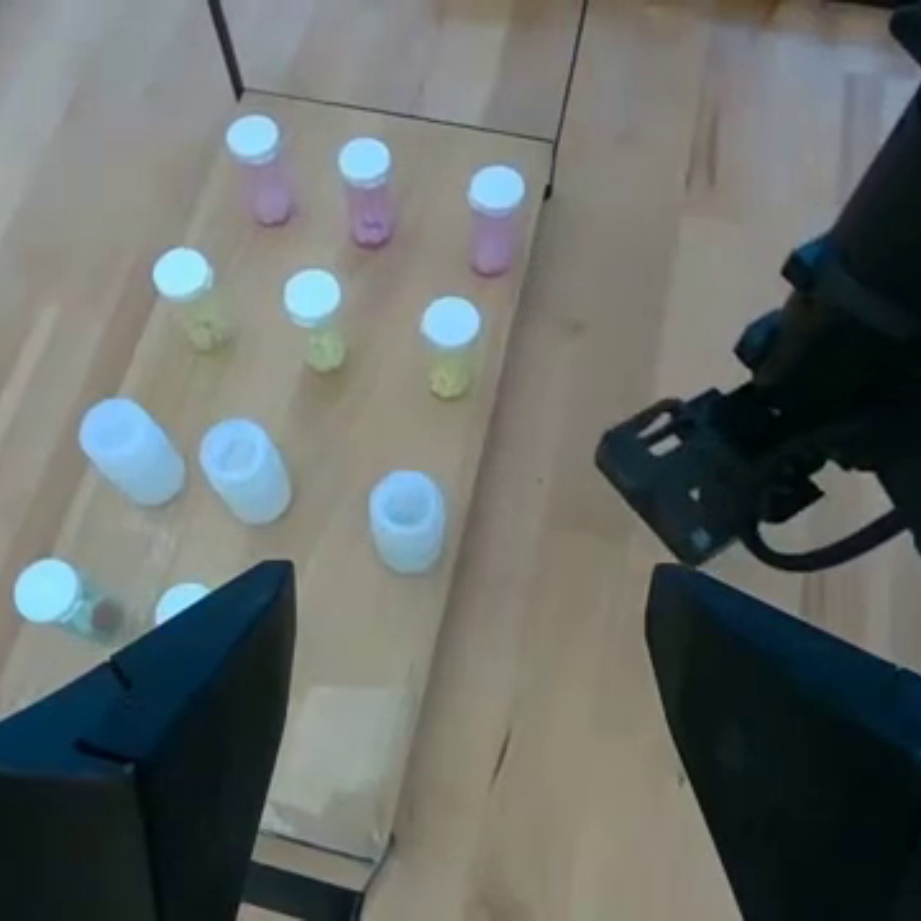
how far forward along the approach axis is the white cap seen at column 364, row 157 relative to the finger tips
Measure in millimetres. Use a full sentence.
The approach depth from the fingertips to the white cap seen at column 364, row 157 is about 351 millimetres.
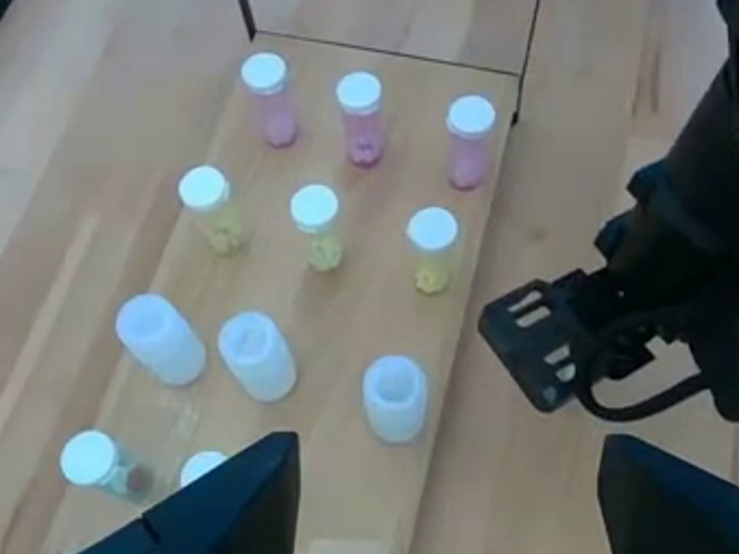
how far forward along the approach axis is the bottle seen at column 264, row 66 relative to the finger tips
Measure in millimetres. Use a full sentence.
The approach depth from the fingertips to the bottle seen at column 264, row 66 is about 365 millimetres.
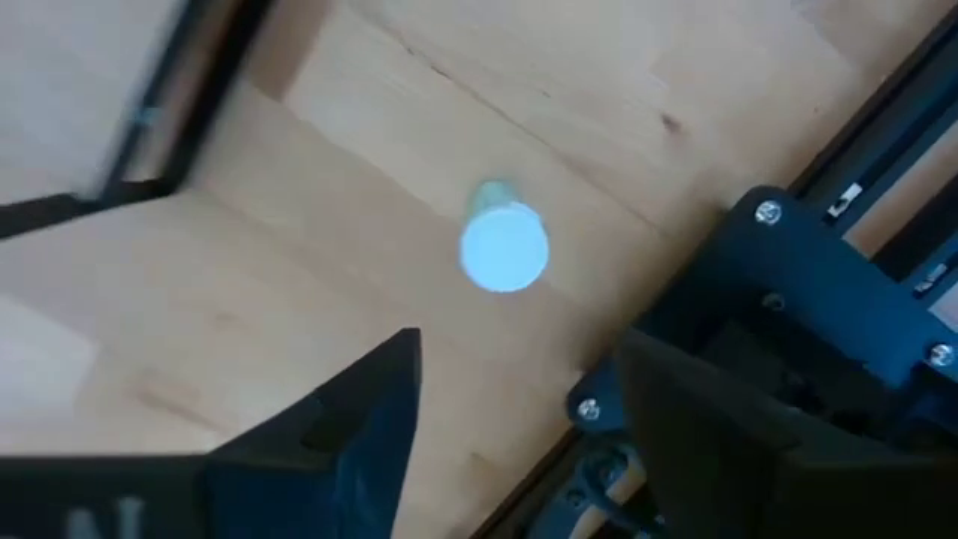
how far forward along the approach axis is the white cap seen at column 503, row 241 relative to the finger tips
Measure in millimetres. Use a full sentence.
The approach depth from the fingertips to the white cap seen at column 503, row 241 is about 43 millimetres.
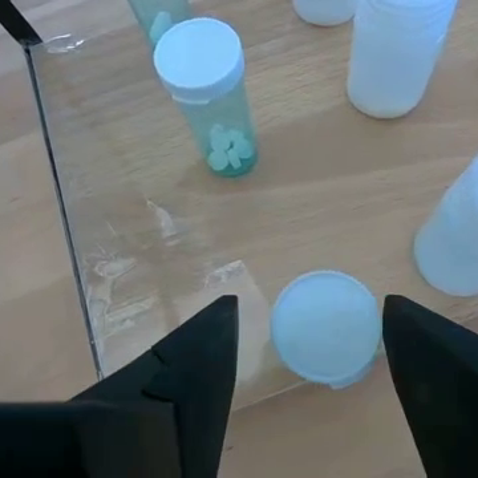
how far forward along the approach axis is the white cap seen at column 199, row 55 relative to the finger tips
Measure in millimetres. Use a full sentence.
The approach depth from the fingertips to the white cap seen at column 199, row 55 is about 41 millimetres.
